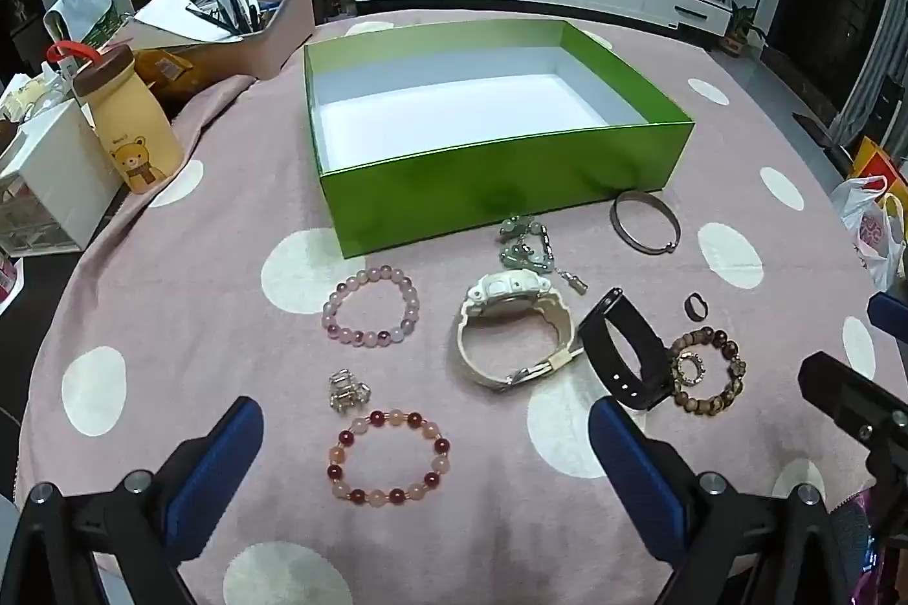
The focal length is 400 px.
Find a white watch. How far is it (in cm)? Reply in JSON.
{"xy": [515, 291], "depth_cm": 19.8}
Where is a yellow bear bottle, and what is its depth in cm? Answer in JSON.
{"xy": [134, 130], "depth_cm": 26.4}
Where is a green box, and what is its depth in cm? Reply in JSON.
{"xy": [447, 127], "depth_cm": 33.5}
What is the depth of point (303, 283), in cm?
25.1
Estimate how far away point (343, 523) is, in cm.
17.2
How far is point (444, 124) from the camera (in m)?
0.34
